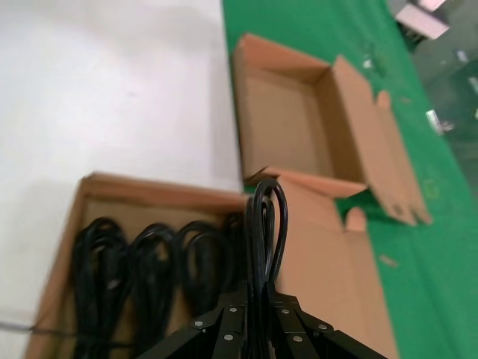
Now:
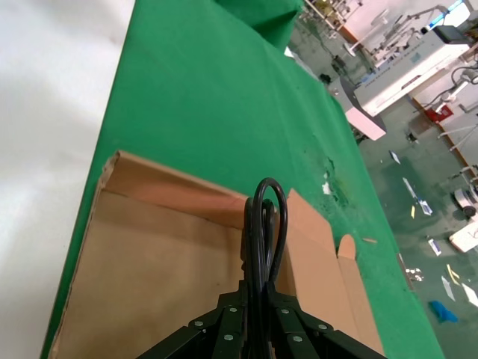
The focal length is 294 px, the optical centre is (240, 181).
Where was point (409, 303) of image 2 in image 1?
[435, 140]
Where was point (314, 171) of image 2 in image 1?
[357, 52]
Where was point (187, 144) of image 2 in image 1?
[268, 35]
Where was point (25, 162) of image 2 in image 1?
[200, 45]
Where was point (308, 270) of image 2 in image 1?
[351, 98]
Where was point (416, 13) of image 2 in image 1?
out of view
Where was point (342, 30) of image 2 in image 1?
out of view
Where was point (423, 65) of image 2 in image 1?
out of view
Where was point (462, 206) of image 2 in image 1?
out of view
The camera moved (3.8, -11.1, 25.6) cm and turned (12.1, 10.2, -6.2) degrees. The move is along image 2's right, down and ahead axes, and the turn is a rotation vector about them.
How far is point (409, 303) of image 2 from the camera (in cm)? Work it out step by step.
In image 1: (435, 140)
Lens distortion: small
Corrected for the turn = (435, 140) rotated by (-12.1, -10.2, 6.2) degrees = (367, 220)
Parallax in y = 220 − 303 = -83 px
Pixels from centre = 220 − 181 = 39 px
Depth = (focal length × move down − pixels from centre × move ahead) ÷ parallax = (294 × (-11.1) − 39 × 25.6) ÷ (-83) = (-3263.4 − 998.4) ÷ (-83) = -4261.8 ÷ (-83) = 51.3 cm
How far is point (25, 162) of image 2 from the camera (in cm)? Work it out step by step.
In image 1: (200, 45)
Lens distortion: small
Corrected for the turn = (200, 45) rotated by (-12.1, -10.2, 6.2) degrees = (161, 105)
Parallax in x = 161 − 25 = 136 px
Pixels from centre = 161 − 240 = -79 px
Depth = (focal length × move right − pixels from centre × move ahead) ÷ parallax = (294 × 3.8 − (-79) × 25.6) ÷ 136 = (1117.2 − (-2022.4)) ÷ 136 = 3139.6 ÷ 136 = 23.1 cm
